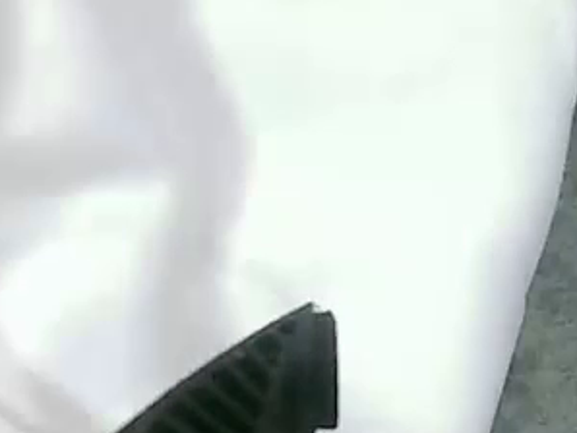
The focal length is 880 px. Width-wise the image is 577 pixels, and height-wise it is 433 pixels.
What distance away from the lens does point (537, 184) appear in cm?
18.3

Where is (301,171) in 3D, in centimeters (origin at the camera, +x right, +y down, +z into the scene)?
(0.3, -1.0, 18.7)

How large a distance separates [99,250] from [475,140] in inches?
3.29

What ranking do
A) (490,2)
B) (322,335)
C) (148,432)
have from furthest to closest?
(490,2) > (322,335) > (148,432)

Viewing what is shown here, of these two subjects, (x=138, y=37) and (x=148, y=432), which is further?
(x=138, y=37)

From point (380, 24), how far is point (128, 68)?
0.171 feet

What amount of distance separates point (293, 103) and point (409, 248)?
40 millimetres

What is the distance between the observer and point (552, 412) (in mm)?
196

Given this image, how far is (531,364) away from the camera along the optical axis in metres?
0.194

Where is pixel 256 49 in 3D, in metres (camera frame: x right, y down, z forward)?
(-0.006, -0.034, 0.181)

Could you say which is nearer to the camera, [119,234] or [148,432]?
[148,432]

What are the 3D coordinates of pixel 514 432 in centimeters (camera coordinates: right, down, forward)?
(5.2, 5.0, 19.8)

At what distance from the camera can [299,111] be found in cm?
18.4

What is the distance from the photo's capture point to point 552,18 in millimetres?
175

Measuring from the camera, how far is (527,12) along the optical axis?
0.175 m

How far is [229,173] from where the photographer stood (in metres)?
0.188

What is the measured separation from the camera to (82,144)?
0.619ft

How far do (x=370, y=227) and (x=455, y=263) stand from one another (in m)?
0.020

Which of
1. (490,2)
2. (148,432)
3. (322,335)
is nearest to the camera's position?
(148,432)

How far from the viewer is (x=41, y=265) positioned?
0.196 m

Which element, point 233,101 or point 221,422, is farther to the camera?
point 233,101

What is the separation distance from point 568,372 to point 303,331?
94mm
